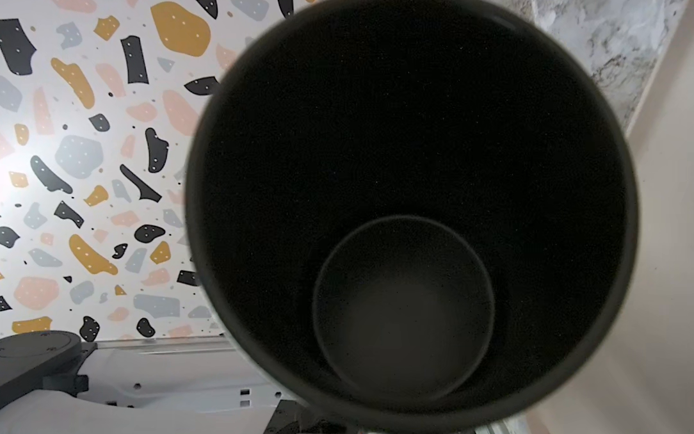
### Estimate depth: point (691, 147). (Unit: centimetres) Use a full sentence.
The range from the camera to point (691, 147) is 19.4cm.

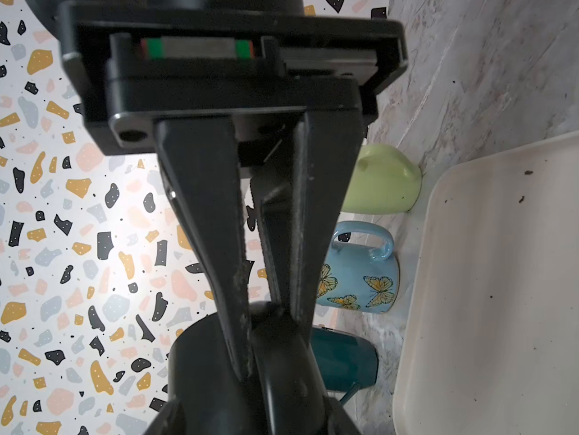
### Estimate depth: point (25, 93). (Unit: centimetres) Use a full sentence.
The range from the camera to point (25, 93) is 60.0cm.

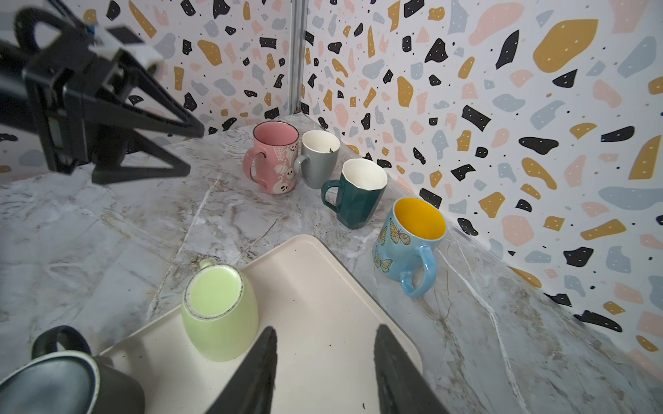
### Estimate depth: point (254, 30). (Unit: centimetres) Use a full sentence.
The range from the camera to point (254, 30) is 61.0cm.

